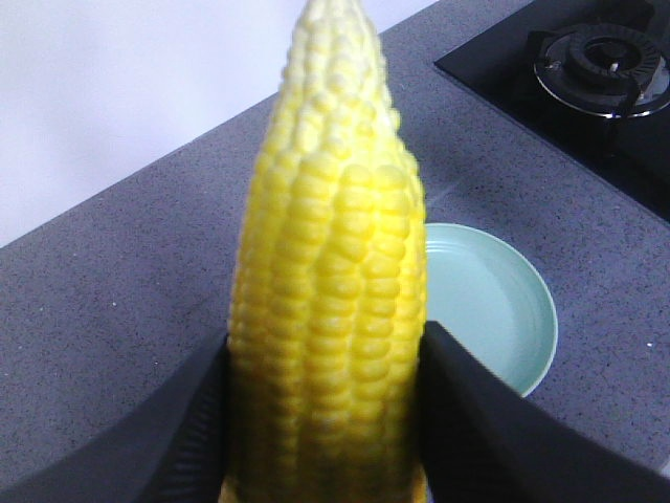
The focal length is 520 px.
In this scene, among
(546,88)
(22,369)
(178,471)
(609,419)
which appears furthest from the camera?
(546,88)

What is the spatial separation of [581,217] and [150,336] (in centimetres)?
47.2

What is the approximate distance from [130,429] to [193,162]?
60.9 centimetres

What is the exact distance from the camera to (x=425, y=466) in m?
0.107

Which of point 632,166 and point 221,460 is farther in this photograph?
point 632,166

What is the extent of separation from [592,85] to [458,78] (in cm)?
16.3

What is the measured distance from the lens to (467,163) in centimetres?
62.6

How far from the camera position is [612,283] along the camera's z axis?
0.523 meters

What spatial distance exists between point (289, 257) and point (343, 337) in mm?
18

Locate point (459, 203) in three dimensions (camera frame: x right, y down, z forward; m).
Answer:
(0.156, -0.027, 0.594)

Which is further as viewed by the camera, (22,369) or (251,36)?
(251,36)

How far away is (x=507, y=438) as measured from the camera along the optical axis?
0.075 metres

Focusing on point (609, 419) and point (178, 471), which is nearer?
point (178, 471)

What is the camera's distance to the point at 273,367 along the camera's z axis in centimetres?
10.0

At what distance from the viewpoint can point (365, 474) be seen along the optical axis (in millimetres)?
102

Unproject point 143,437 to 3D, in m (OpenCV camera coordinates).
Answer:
(-0.026, 0.031, 0.078)

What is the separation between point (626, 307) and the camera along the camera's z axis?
1.663 feet

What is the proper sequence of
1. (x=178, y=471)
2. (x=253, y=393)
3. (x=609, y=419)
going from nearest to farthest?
(x=178, y=471)
(x=253, y=393)
(x=609, y=419)

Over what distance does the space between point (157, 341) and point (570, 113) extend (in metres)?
0.552

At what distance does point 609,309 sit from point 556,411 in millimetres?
120

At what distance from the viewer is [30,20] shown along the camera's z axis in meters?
0.487

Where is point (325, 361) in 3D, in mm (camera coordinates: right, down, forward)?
(1, 25, 98)

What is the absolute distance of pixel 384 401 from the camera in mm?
84
